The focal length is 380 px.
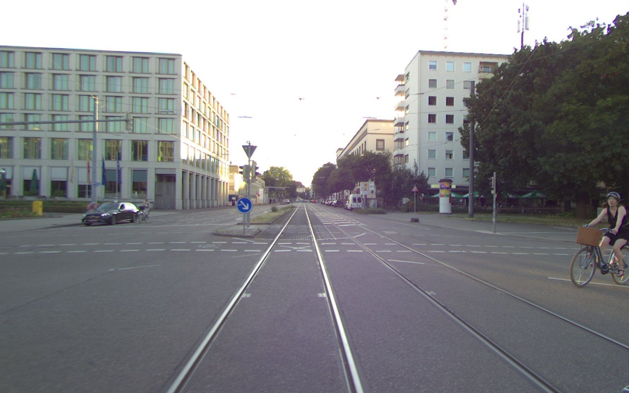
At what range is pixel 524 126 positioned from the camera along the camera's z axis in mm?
24807

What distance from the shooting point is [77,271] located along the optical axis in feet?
25.2

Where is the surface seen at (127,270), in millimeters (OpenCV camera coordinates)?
(-3741, 1424, 7788)

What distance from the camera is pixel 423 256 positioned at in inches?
394

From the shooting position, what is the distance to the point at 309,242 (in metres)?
13.0

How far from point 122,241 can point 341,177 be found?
5931cm

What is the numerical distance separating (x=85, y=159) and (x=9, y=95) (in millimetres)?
14306

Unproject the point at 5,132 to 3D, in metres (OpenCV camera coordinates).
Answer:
(-45.05, -8.97, 57.60)

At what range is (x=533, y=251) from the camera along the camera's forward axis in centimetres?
1169

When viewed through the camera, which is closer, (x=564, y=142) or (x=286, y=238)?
(x=286, y=238)

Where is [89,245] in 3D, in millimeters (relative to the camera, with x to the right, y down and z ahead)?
(-6840, 1455, 11916)

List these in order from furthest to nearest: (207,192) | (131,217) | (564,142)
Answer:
(207,192)
(131,217)
(564,142)

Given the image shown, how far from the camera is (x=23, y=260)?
9209 mm

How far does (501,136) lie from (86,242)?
26.1 metres

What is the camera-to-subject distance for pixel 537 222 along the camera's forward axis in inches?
1056

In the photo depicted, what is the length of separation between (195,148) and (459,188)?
4445cm

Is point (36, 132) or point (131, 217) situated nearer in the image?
point (131, 217)

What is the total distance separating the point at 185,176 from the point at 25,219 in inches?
1364

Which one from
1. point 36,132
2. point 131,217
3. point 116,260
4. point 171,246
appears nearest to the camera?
point 116,260

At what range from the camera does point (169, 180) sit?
212ft

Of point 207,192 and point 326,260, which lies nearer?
point 326,260

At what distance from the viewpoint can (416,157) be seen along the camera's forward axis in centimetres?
5038

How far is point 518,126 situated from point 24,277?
2717 cm
